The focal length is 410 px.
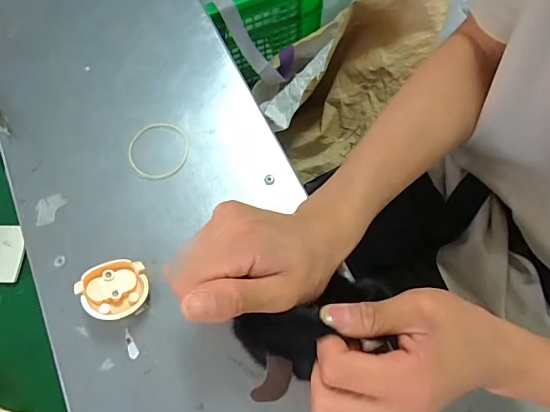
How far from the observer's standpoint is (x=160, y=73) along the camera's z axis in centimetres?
40.3

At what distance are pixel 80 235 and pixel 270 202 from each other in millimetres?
166

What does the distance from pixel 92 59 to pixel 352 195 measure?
293mm

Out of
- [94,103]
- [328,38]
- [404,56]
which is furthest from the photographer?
[328,38]

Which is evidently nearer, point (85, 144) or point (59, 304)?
point (59, 304)

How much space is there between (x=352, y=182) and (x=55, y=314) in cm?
25.9

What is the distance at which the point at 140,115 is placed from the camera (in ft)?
1.261

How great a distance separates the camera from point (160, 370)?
0.310 m

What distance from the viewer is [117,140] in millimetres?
376

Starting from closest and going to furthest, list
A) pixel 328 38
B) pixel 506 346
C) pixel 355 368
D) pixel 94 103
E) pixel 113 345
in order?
pixel 355 368 < pixel 506 346 < pixel 113 345 < pixel 94 103 < pixel 328 38

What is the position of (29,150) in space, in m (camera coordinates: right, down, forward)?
(-0.228, -0.051, 0.371)

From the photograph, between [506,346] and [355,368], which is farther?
[506,346]

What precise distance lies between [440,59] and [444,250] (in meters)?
0.210

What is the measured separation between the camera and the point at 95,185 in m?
0.364

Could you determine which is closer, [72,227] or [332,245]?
[332,245]

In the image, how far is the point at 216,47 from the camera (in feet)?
1.366

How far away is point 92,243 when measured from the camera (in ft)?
1.133

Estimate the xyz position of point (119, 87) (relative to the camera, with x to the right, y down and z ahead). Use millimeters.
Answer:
(-153, -117, 397)

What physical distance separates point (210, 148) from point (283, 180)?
0.074m

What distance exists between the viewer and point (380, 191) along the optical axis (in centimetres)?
32.4

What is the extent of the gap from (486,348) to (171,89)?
13.21 inches

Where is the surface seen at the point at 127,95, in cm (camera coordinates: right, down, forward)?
(-14.3, -10.7, 39.2)

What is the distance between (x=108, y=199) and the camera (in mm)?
358
